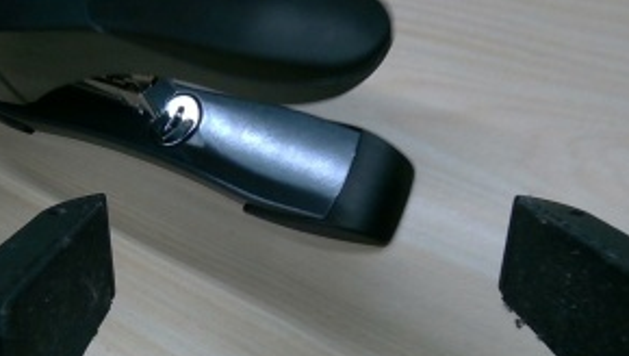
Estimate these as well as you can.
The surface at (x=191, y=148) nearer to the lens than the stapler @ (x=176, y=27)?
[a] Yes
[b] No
b
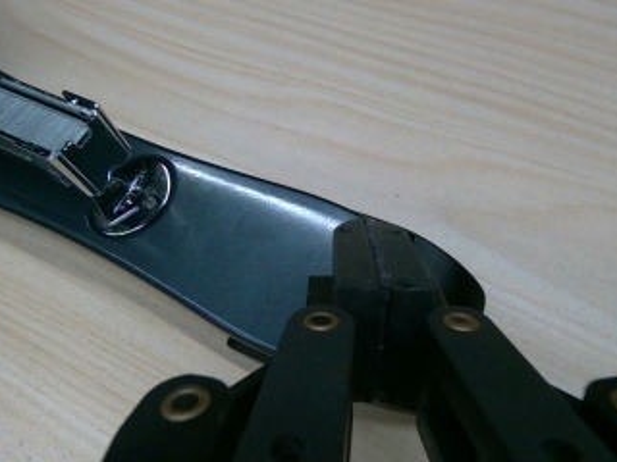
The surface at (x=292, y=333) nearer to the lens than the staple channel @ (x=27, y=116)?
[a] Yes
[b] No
a
